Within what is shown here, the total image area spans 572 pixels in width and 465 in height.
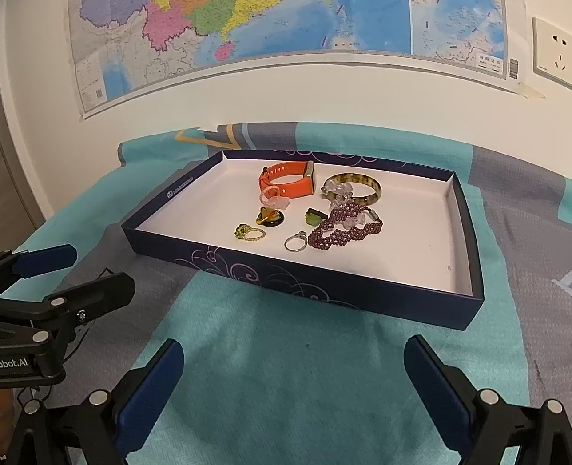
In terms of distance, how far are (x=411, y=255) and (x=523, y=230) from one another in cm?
15.2

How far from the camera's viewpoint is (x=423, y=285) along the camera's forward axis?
0.174 meters

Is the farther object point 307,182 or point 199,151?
point 199,151

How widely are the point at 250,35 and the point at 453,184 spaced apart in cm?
35.0

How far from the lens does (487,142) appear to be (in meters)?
0.289

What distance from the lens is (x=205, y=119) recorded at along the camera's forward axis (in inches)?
17.71

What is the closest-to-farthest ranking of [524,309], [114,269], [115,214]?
[524,309]
[114,269]
[115,214]

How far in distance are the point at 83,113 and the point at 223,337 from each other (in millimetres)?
776

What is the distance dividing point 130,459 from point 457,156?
1.468ft

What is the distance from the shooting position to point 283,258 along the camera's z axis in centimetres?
21.3

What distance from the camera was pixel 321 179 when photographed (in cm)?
30.8

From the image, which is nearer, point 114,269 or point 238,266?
point 238,266

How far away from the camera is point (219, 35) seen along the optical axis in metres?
0.345

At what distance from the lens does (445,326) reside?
5.60 inches

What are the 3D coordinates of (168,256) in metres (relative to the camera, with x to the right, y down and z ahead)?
(-0.102, 0.018, 0.220)

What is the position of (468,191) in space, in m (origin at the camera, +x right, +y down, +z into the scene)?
(0.211, -0.055, 0.264)

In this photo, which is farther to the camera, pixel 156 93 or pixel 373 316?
pixel 156 93

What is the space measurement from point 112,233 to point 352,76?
0.370 meters

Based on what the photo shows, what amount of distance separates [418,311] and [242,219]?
18.1cm

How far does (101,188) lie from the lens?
0.420m

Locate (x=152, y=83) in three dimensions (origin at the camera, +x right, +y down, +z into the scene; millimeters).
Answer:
(-263, -305, 437)

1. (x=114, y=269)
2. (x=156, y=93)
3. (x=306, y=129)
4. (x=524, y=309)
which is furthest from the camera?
(x=156, y=93)

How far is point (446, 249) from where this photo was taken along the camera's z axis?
20.2 centimetres
